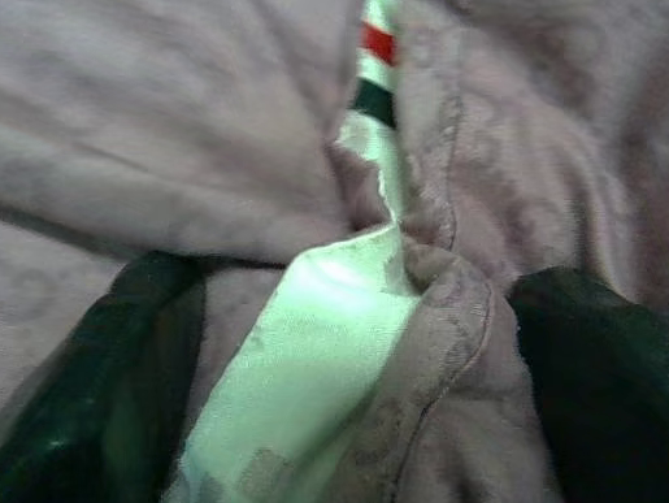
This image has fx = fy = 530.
1. Find out if the point at (278, 369) is farther than 20 centimeters from the camera
Answer yes or no.
No
2. Length of the straight line joining the point at (538, 268) and the point at (3, 56)? Reply in plain English.
10.3 centimeters or so.
3. In the actual world, the point at (278, 369) is how far from the point at (482, 285)? Reply in plain English.
It comes to 3.5 centimeters.
4. I want to know how far the point at (482, 285) is from the camera. Reply in plain English.
It's 8.5 centimeters away.
5. how far away is the point at (69, 90) from the camera in this shot
Reply in plain English.
About 8.9 centimeters from the camera.
6. Does the point at (190, 361) sit beyond the 13 centimeters mark from the camera? Answer yes or no.
No
7. Looking at this photo, what's the depth of the point at (3, 56)? Reply in plain English.
Roughly 9.0 centimeters.
8. What depth does the camera see the point at (518, 7) at? Reply in plain English.
Somewhere near 10.4 centimeters.
